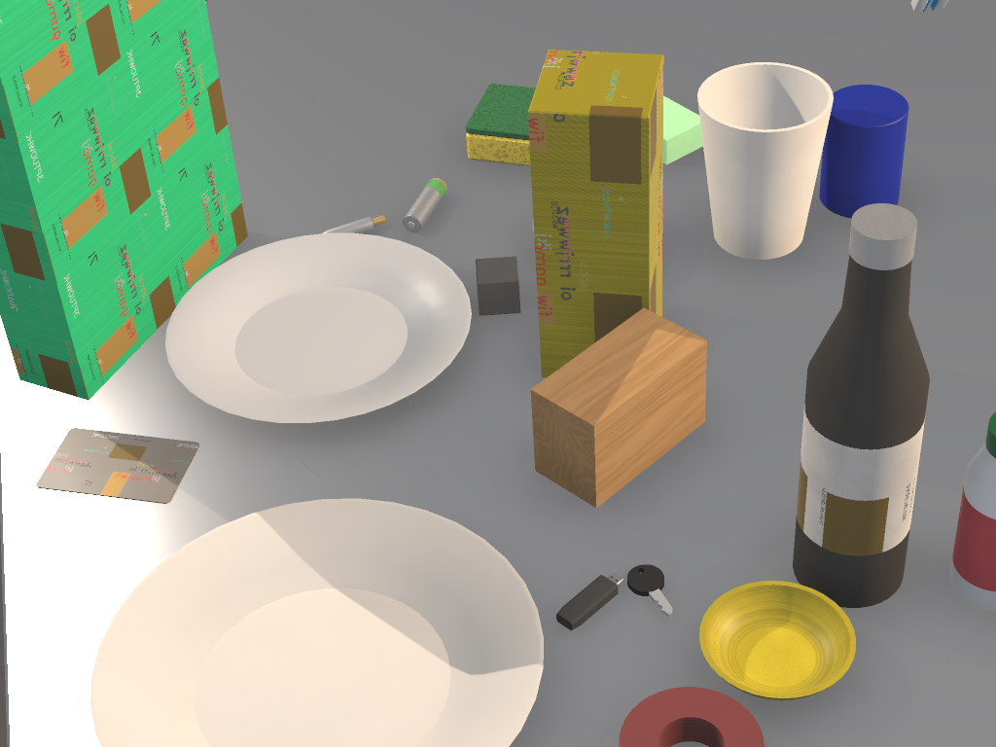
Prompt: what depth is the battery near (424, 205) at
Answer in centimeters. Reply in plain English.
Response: The image puts the battery near (424, 205) at a depth of 122.4 cm.

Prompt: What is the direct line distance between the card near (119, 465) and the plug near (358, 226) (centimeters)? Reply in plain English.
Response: A string stretched from the card near (119, 465) to the plug near (358, 226) would measure 26.6 cm.

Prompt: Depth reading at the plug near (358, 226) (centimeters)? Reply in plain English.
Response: The depth at the plug near (358, 226) is 121.8 cm.

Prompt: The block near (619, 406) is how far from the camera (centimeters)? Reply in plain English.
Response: Judging by eye, the block near (619, 406) is 97.2 cm from the camera.

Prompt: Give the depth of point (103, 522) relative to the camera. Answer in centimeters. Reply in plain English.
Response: The distance between the lens and point (103, 522) is 101.4 cm.

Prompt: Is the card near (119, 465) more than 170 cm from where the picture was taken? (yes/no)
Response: no

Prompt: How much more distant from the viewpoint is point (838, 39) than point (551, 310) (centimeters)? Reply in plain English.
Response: The range offset of point (838, 39) beyond point (551, 310) is 34.0 cm.

